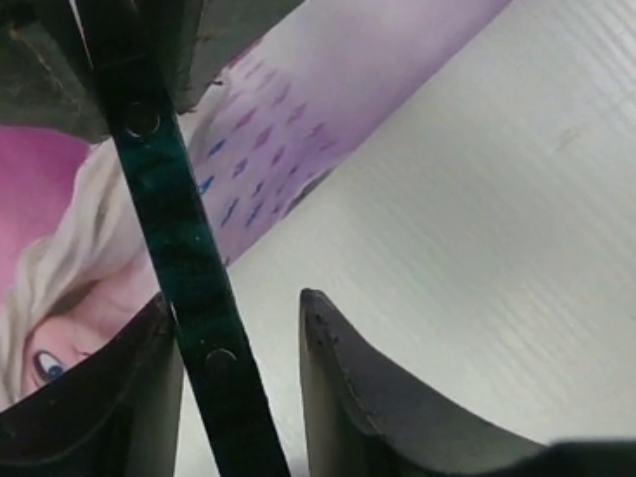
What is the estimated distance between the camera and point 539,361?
28.2 cm

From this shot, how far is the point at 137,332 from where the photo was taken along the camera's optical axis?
11.6 cm

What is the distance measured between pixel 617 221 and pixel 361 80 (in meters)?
0.110

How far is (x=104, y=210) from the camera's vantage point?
30.4cm

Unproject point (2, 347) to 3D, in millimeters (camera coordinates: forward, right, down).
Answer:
(333, -162, 56)

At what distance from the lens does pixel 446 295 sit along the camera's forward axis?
28.5cm

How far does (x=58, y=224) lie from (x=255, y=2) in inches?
10.37

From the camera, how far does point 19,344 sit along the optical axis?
0.330 metres

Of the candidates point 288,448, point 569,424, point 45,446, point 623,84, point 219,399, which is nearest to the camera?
point 45,446

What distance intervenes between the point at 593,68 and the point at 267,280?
15.3 centimetres

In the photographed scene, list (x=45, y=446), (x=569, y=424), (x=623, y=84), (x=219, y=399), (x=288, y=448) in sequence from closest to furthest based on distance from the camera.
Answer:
(x=45, y=446) → (x=219, y=399) → (x=623, y=84) → (x=569, y=424) → (x=288, y=448)

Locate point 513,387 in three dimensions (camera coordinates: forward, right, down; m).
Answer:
(0.286, 0.078, 0.060)

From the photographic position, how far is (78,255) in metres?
0.310

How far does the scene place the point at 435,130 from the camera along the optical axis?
274 mm

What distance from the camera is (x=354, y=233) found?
28.8 centimetres

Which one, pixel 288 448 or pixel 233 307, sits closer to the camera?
pixel 233 307

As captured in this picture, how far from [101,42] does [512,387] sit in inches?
8.93

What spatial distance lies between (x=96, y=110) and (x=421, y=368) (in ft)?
0.718

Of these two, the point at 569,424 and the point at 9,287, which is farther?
the point at 9,287

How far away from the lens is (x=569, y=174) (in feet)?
0.876

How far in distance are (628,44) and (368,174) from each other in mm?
105

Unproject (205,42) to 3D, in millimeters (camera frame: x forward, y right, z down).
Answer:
(86, -15, -26)

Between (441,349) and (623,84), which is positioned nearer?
(623,84)
